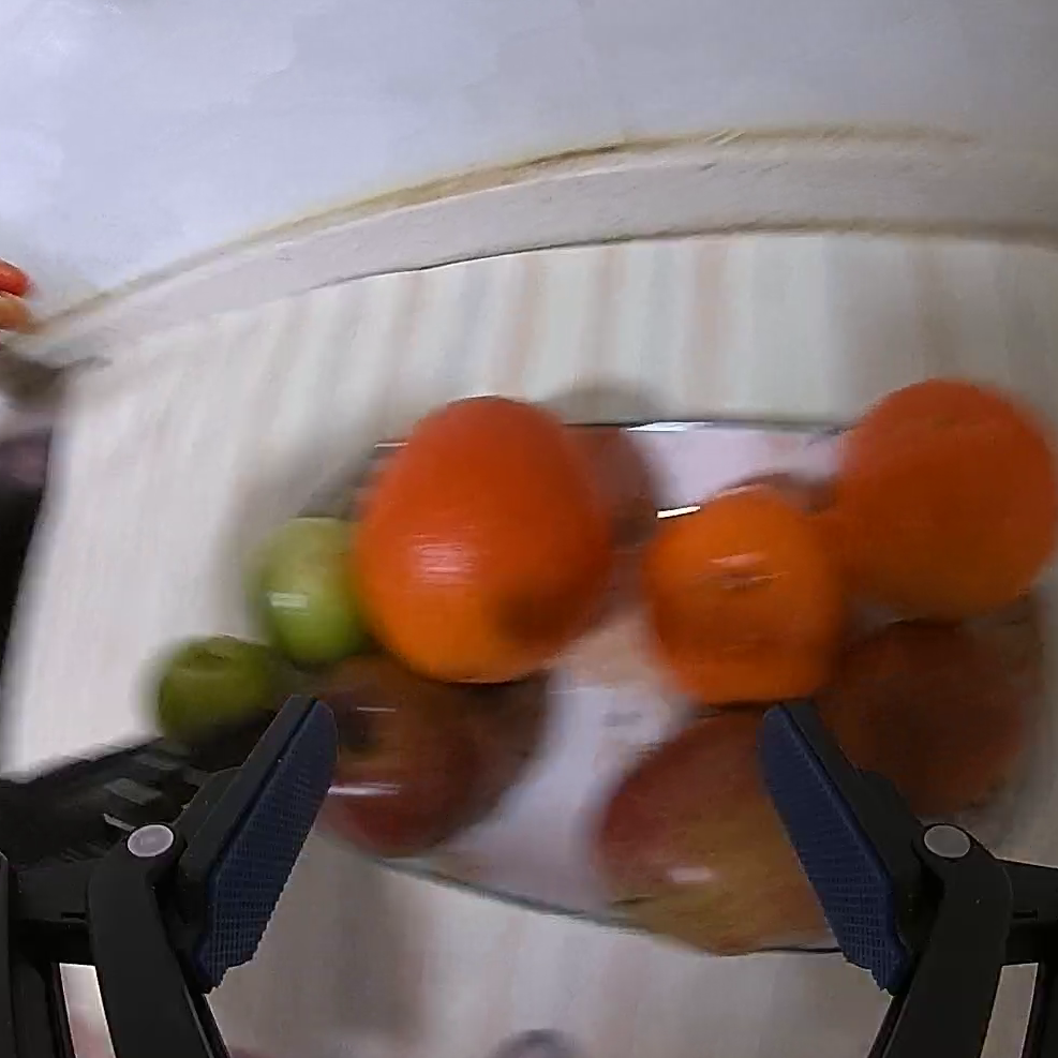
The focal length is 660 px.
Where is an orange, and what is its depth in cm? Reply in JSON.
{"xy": [481, 539], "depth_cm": 16.8}
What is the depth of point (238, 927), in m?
0.068
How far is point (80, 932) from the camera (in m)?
0.056
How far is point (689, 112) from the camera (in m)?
0.212
